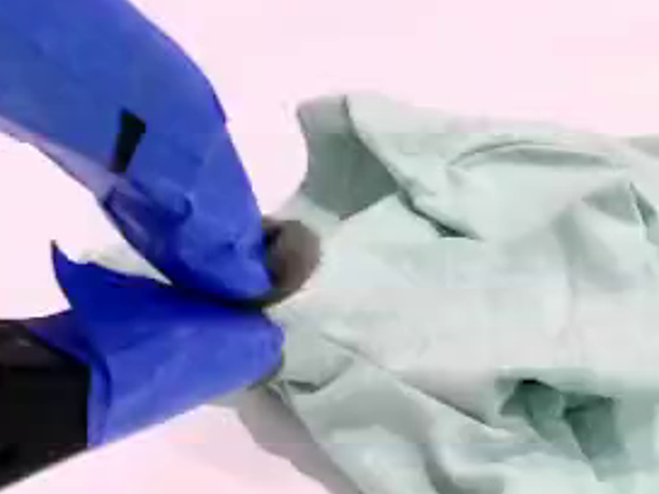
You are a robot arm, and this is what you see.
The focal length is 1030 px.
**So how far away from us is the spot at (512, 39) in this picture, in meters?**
0.587

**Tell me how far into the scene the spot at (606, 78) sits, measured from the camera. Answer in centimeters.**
48.1

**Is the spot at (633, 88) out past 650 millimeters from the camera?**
Nope.

